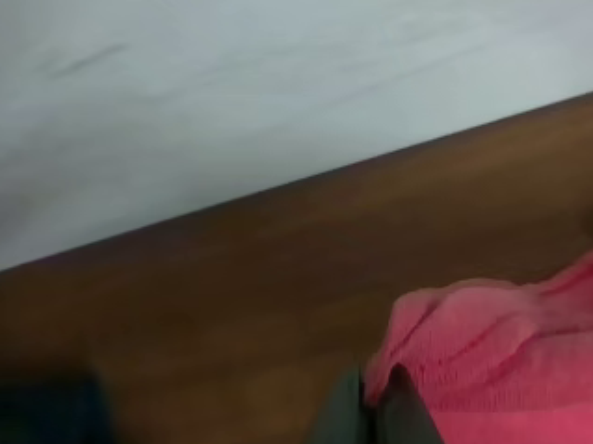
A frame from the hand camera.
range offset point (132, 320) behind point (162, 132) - 8.2 centimetres
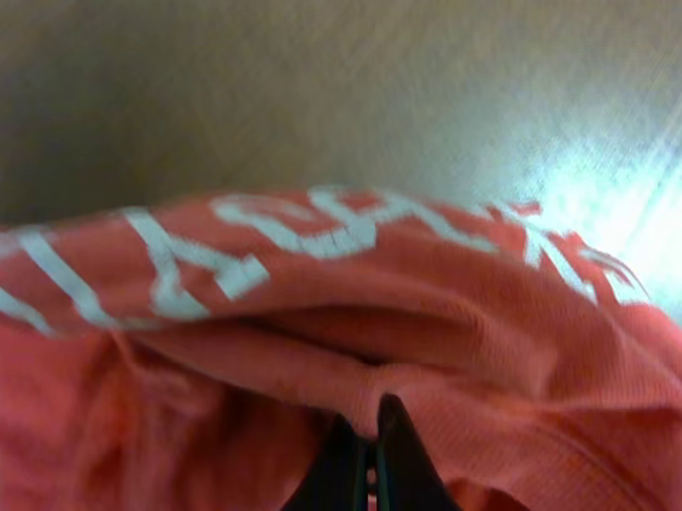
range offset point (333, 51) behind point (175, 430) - 4.5 centimetres
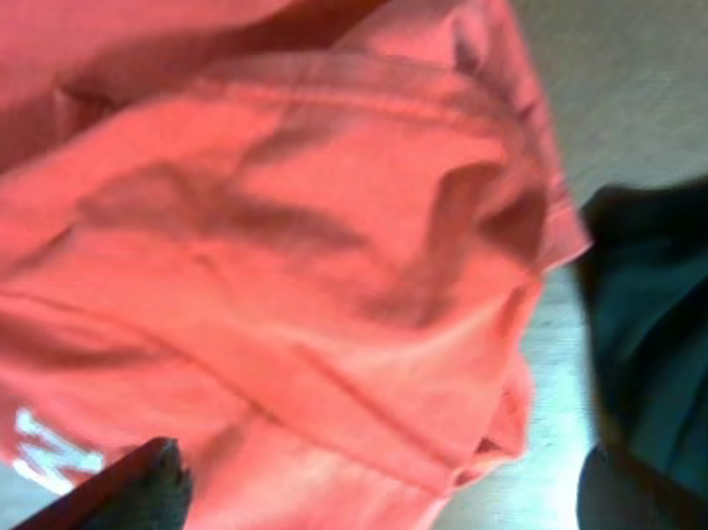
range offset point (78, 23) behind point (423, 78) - 4.9 centimetres
